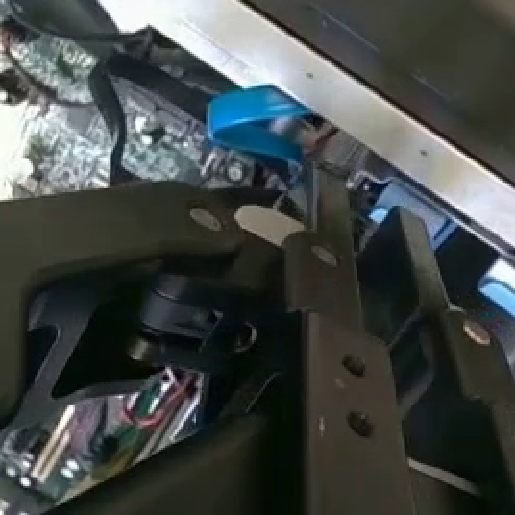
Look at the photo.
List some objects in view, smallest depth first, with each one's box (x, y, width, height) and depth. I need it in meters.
- black cable: [88, 58, 52, 128], 0.331 m
- black cable: [2, 52, 90, 56], 0.341 m

